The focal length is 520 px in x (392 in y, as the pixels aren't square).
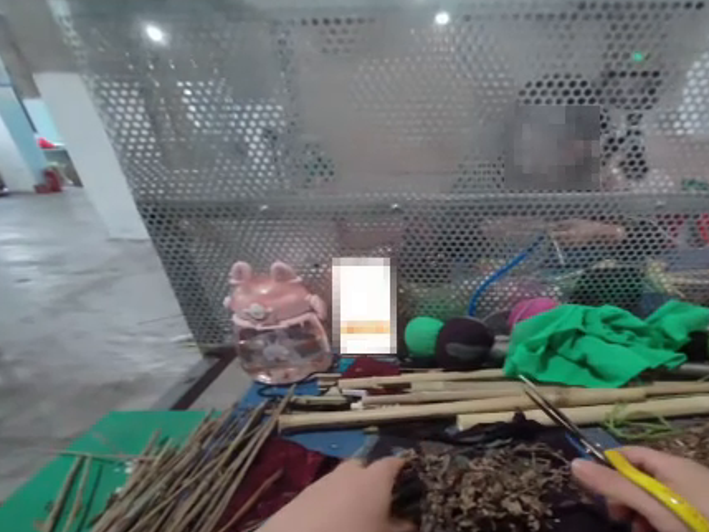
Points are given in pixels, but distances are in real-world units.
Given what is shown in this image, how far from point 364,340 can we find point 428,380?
0.461 feet

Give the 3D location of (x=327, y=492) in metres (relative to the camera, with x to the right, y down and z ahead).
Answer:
(-0.018, 0.174, 0.280)

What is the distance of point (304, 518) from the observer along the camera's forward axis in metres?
0.246

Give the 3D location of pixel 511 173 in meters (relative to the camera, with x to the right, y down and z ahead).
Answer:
(0.377, -0.291, 1.283)

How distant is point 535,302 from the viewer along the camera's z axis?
608 millimetres

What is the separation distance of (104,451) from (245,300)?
0.831 ft

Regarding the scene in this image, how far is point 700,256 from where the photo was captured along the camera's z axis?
965mm

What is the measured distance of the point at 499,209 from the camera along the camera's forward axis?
1204 mm

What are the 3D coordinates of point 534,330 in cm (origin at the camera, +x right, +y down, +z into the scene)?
(20.2, 9.2, 55.9)

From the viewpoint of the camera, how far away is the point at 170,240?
2.450 feet

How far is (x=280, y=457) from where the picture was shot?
47.1 cm

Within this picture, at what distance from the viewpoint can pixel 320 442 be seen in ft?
1.629

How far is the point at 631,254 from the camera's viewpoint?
987 millimetres

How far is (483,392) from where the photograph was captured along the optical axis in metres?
0.512
